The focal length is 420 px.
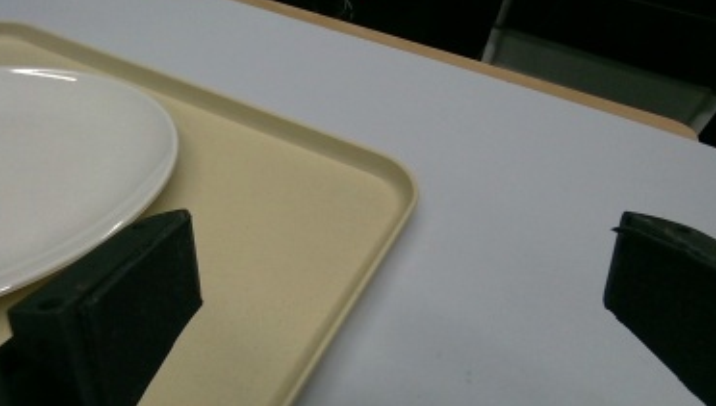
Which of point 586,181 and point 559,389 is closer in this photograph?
point 559,389

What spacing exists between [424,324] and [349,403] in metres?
0.050

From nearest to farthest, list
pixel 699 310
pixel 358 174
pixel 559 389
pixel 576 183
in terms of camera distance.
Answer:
pixel 699 310
pixel 559 389
pixel 358 174
pixel 576 183

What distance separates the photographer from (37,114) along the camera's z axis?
0.870 ft

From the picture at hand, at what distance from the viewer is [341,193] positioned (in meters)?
0.240

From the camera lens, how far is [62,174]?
0.744 feet

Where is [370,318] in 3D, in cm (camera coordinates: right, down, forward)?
(0.6, 5.1, 18.5)

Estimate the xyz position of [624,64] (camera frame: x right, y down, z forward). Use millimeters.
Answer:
(888, -462, 1377)

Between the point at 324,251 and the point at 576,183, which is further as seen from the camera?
the point at 576,183

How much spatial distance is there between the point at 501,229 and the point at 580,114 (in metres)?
0.195

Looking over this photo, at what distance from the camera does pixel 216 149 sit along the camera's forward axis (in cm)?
25.8

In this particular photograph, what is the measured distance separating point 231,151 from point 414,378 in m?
0.170

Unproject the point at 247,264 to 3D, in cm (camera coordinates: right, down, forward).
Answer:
(-5.2, 2.9, 19.6)

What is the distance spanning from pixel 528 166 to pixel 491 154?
0.027m

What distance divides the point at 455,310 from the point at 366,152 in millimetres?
108

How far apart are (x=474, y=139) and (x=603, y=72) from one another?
138.9 centimetres

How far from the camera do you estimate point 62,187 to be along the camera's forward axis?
219mm

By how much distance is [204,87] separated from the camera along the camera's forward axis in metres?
0.321

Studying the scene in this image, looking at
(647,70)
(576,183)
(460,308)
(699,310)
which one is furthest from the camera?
(647,70)

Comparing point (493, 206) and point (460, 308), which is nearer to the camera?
point (460, 308)

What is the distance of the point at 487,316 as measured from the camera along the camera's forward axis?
0.194m

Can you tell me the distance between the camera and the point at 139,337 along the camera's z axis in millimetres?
70

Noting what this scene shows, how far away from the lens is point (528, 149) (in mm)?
312
